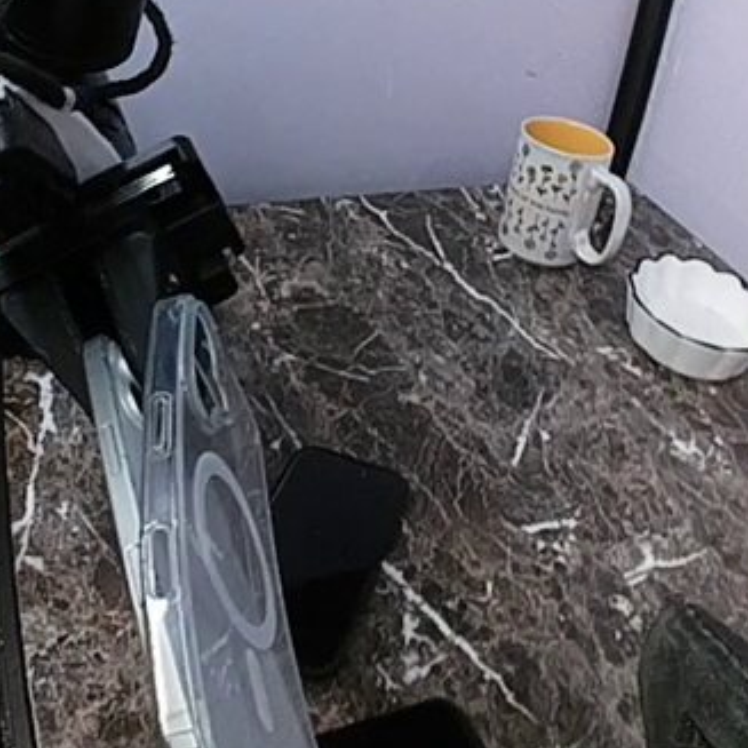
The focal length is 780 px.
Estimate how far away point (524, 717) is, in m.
0.347
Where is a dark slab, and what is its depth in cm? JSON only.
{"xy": [591, 481], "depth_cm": 49.1}
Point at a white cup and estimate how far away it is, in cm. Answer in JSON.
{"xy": [559, 181], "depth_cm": 65.8}
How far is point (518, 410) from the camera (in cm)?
54.4
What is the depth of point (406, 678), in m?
0.364
